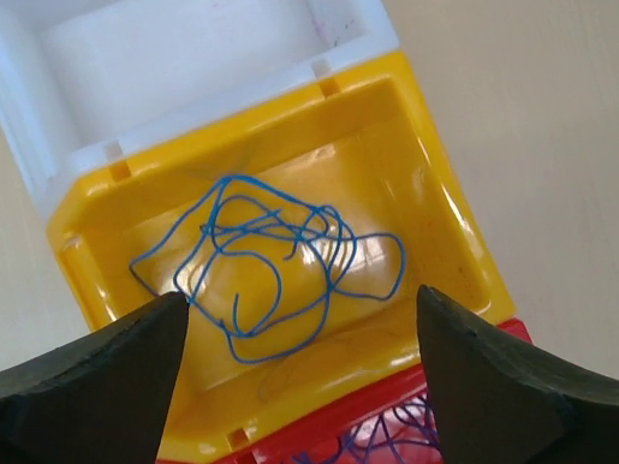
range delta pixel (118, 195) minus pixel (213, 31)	-7 cm
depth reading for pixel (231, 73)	26 cm
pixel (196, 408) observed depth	23 cm
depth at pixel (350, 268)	26 cm
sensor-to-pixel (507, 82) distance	28 cm
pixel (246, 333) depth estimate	26 cm
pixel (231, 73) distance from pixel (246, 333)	14 cm
